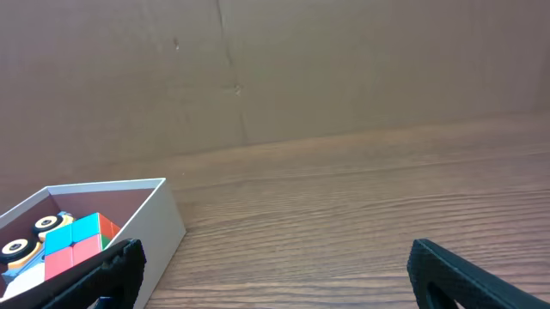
Compute the depth of the container @ column 164, row 227 in camera coordinates. Write numbers in words. -> thirty-five centimetres
Compute the depth of point column 235, row 239 in camera coordinates. Write numbers in words. -> thirty-seven centimetres
Compute the depth of point column 388, row 15 in camera coordinates. Write numbers in words. -> fifty-one centimetres
Compute the depth of point column 305, row 196 in camera coordinates. Write numbers in words. -> forty-four centimetres
Compute the depth of point column 548, row 189 in camera coordinates. Write numbers in words. -> thirty-six centimetres
Compute the depth of point column 496, row 138 in camera coordinates. Write numbers in words. -> fifty centimetres
